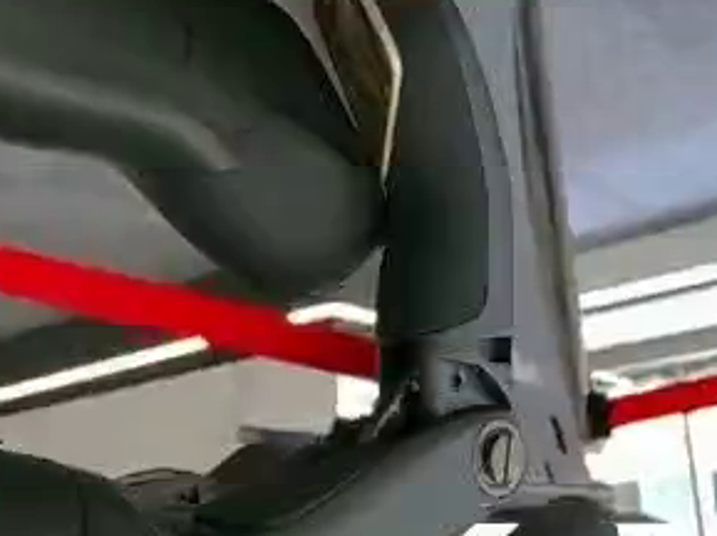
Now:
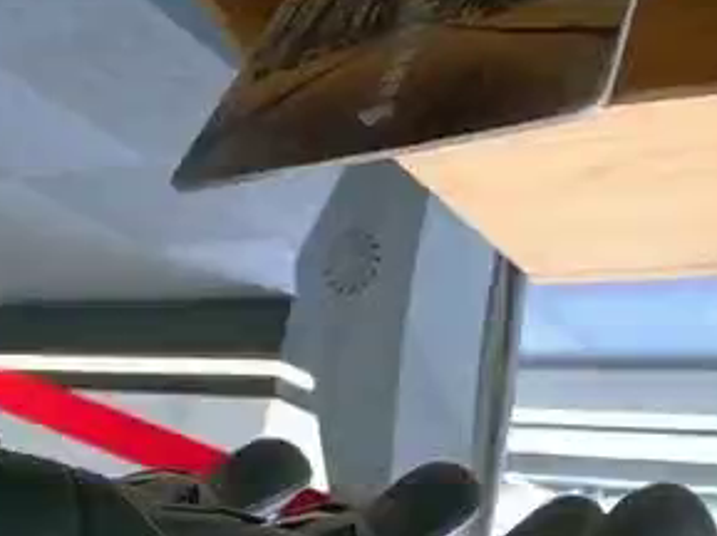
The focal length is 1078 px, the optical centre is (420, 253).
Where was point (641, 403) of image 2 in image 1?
[700, 257]
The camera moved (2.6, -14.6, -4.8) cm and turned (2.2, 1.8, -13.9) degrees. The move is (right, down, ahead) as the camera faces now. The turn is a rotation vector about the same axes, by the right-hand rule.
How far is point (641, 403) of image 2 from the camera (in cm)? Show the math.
Match in image 1: (700, 257)
Lens distortion: small
With the camera's turn undone = (700, 257) rotated by (-2.2, -1.8, 13.9) degrees = (651, 361)
Disparity in y = 361 - 403 = -42 px
Pixels from centre = 361 - 253 = 108 px
Depth = (focal length × move down - pixels from centre × move ahead) / disparity = (1078 × (-14.6) - 108 × (-4.8)) / (-42) = (-15738.8 - (-518.4)) / (-42) = -15220.4 / (-42) = 362.4 cm
